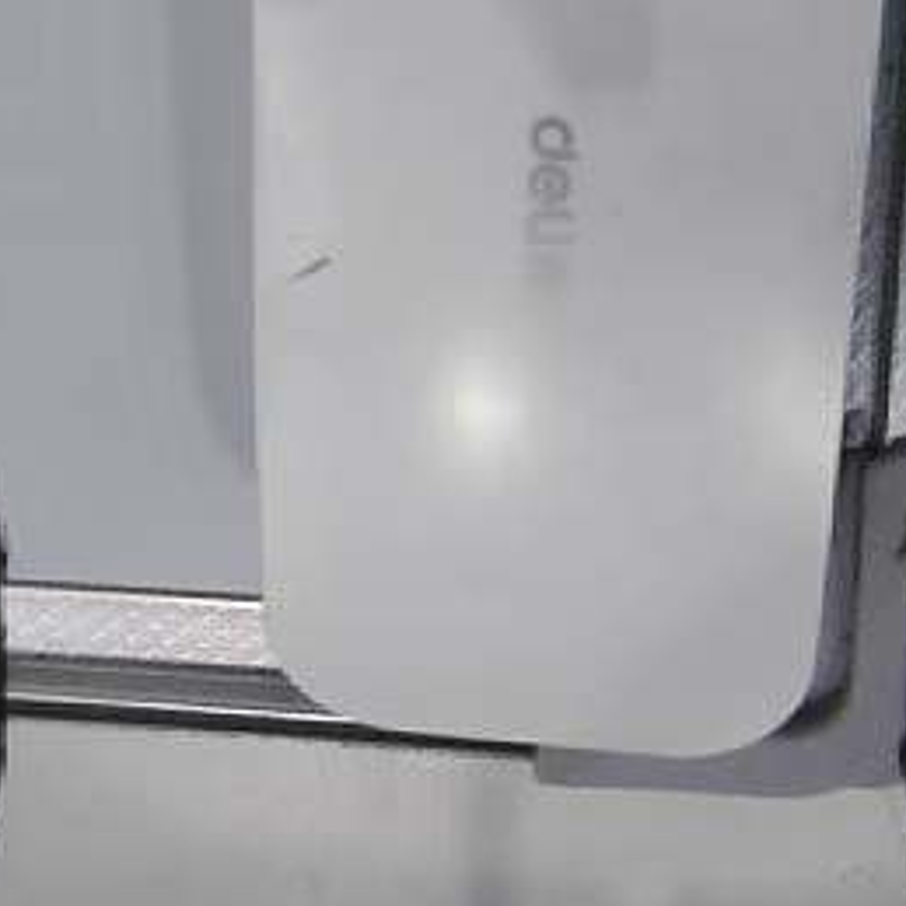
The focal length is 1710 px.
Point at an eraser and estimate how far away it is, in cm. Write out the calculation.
Pixel: (571, 117)
Opposite edges: (253, 109), (871, 141)
Apparent size = √((871 - 253)² + (141 - 109)²) = 619 px
True size ≈ 6.2 cm
Depth = focal length × true size / apparent size = 1710 × 6.2 / 619 = 17.1 cm
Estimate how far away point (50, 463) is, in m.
0.227
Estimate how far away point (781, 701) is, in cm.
19.2
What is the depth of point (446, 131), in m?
0.172
